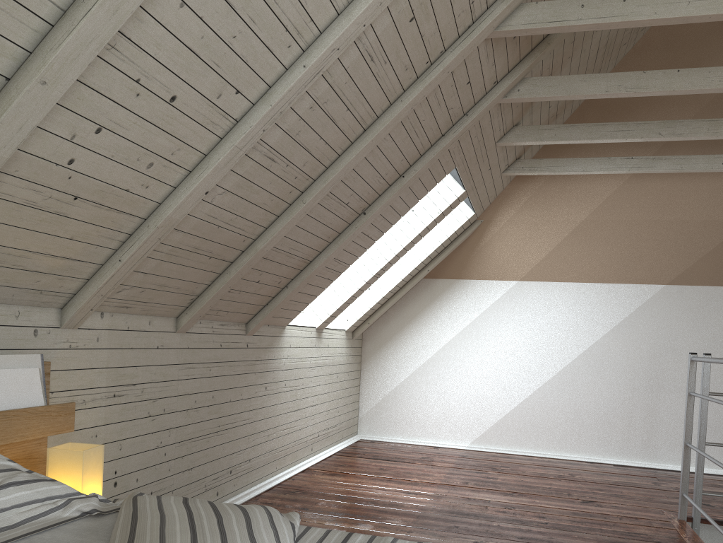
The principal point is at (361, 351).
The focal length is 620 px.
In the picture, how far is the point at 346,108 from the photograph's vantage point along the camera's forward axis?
1.95 meters

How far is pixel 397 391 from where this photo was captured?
4.90m

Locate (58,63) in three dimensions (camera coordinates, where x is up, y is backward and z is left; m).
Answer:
(0.50, -1.08, 0.53)

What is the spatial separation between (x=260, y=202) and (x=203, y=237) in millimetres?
227

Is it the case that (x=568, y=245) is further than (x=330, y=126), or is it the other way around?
(x=568, y=245)

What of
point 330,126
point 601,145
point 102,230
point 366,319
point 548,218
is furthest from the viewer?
point 366,319

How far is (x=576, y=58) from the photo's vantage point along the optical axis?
3.05 m

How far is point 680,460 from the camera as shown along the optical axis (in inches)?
172

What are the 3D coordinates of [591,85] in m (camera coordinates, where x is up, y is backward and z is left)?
(1.11, -2.59, -0.96)

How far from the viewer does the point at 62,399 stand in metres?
1.81

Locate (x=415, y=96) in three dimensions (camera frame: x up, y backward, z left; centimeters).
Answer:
(87, -212, -18)

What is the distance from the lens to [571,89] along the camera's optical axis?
2.62 meters

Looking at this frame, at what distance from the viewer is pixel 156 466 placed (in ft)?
7.52

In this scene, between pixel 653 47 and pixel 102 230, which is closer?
pixel 102 230

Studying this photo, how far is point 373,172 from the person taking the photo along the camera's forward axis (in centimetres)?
250

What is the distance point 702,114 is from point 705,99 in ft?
0.29

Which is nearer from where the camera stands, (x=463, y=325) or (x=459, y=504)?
(x=459, y=504)

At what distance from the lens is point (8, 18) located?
39.5 inches

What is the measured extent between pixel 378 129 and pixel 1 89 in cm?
130

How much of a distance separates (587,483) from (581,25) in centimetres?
262

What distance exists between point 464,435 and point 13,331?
363cm

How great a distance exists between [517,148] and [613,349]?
5.56 feet

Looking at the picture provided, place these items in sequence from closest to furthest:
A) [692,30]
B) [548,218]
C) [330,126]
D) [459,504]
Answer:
[330,126] → [459,504] → [692,30] → [548,218]
